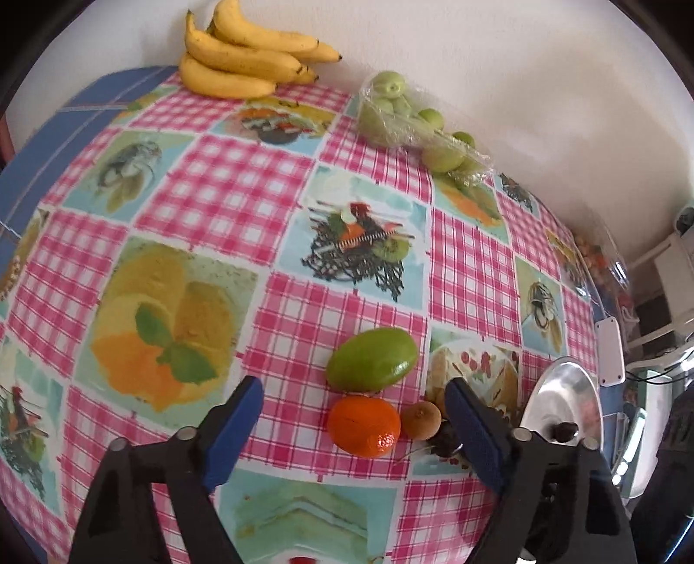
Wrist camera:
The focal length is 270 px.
In distance from the camera, the tangerine seen at (362, 425) compared with the green apple seen at (389, 83) is closer.
the on-screen vertical direction for getting the green fruit seen at (379, 357) to the green apple seen at (389, 83) is up
The tangerine seen at (362, 425) is the target; the vertical direction the green apple seen at (389, 83) needs to travel in the image is down.
the depth move for the green apple seen at (389, 83) to reach the green fruit seen at (379, 357), relative to the camera, is closer
